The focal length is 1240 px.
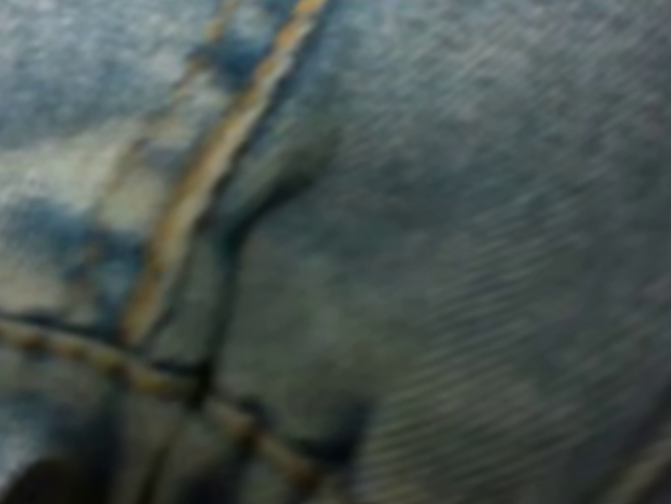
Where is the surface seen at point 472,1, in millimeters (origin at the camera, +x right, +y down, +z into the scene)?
(10, -19, 93)

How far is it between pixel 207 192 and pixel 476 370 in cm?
2.6

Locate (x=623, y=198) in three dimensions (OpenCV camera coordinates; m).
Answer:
(0.021, -0.004, 0.094)

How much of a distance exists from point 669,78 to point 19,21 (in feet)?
0.17

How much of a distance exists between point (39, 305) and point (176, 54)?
25mm

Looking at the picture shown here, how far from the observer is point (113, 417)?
10.6 cm

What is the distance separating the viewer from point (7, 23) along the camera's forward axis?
0.340ft

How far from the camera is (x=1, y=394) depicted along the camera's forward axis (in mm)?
109

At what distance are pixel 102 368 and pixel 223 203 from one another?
0.02 meters

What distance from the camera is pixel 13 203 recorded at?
0.10 meters

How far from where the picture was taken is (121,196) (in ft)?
0.34

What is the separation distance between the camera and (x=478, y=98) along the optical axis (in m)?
0.09

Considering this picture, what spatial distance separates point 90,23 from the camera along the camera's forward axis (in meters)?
0.10

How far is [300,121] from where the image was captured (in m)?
0.10

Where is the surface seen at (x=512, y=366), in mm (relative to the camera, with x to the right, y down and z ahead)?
(14, 9, 95)

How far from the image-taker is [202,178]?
0.10 metres
